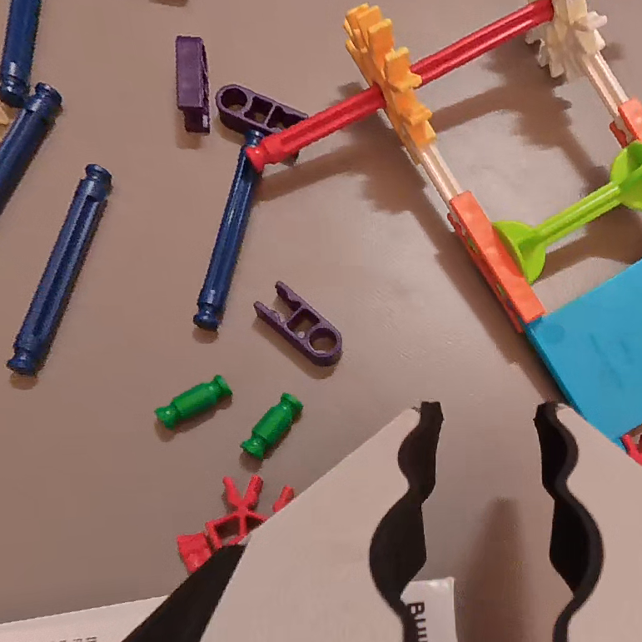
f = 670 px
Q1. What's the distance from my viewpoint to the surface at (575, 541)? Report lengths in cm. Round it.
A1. 9 cm

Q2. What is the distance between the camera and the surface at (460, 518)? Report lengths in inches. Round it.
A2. 6 in

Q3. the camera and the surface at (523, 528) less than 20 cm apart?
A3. yes

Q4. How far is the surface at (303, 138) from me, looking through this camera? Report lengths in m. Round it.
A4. 0.19 m

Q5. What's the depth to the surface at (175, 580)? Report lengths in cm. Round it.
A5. 16 cm

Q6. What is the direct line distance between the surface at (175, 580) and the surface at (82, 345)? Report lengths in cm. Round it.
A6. 6 cm

